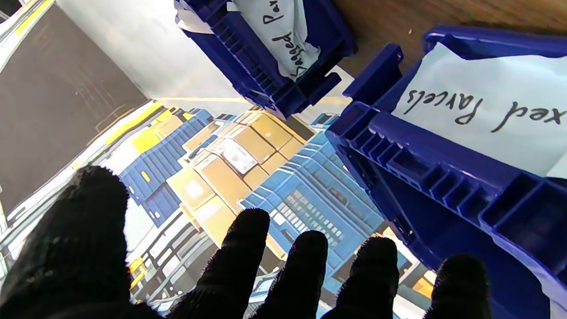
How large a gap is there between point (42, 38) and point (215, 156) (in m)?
0.67

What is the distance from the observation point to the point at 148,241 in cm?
54.2

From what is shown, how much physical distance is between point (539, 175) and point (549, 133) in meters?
0.05

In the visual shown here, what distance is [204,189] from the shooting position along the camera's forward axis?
56.3 cm

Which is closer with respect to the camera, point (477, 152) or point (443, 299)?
point (443, 299)

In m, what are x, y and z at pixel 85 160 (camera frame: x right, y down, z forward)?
(-0.429, 0.003, 0.656)

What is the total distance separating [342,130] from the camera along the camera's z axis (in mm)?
274

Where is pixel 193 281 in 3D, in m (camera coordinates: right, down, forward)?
(-0.146, 0.198, 0.492)

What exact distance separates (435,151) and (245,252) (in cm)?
15.0

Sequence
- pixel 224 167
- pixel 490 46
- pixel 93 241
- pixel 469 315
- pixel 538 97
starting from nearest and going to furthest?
pixel 93 241
pixel 469 315
pixel 538 97
pixel 490 46
pixel 224 167

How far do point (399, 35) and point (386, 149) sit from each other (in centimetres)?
18.4

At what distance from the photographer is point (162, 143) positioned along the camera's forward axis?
24.93 inches

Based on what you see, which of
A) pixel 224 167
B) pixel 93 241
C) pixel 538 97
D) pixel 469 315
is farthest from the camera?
pixel 224 167

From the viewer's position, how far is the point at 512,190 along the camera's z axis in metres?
0.17

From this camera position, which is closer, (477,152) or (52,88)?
(477,152)

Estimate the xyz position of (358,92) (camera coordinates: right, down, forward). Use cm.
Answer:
(6.7, -6.1, 28.6)

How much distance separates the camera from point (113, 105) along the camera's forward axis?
710 millimetres

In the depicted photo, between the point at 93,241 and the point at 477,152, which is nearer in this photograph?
the point at 93,241

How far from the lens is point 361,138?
25.5 cm

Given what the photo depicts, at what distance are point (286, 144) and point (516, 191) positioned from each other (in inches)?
17.39

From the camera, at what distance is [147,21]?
2.591 ft

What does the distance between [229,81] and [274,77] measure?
32.0cm

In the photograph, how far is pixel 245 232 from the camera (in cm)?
12.7
